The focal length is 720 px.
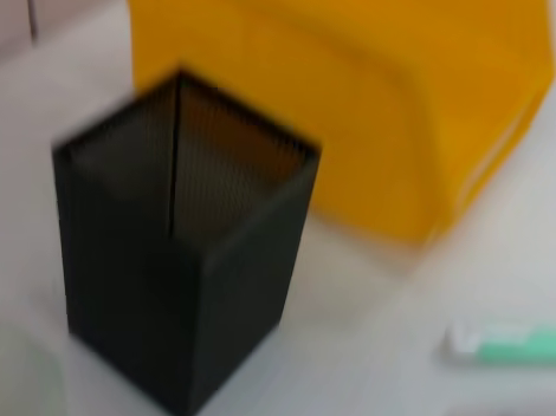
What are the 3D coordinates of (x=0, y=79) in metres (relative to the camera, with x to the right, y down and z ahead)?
(-0.168, -0.078, 0.431)

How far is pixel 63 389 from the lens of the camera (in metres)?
0.247

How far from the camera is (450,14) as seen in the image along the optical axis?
1.361 ft

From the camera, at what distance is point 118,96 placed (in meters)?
0.437

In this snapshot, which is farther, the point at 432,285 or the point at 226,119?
the point at 432,285

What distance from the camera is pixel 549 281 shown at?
38.9 centimetres

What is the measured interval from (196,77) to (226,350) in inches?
4.38

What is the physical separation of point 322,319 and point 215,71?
0.138 m

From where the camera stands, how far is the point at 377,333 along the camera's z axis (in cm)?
35.0

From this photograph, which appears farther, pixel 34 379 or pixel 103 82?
pixel 103 82

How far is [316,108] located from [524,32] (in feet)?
0.439

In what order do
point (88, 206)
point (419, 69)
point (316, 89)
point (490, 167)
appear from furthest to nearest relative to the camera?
point (490, 167)
point (316, 89)
point (419, 69)
point (88, 206)

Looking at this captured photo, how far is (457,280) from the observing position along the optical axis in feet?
1.247

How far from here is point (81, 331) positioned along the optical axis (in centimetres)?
31.1

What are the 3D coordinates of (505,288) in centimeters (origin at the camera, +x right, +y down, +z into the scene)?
(11.7, 4.2, 38.1)

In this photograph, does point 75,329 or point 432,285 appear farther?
point 432,285

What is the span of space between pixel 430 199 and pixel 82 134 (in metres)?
0.165

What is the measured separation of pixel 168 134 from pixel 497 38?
0.738 ft

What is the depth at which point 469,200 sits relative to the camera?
374mm

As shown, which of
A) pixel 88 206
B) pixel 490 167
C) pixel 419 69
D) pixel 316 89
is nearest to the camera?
pixel 88 206

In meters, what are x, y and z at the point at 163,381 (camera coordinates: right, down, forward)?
(-0.046, 0.069, 0.289)

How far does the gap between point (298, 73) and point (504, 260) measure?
0.503ft

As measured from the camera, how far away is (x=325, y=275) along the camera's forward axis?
0.369m
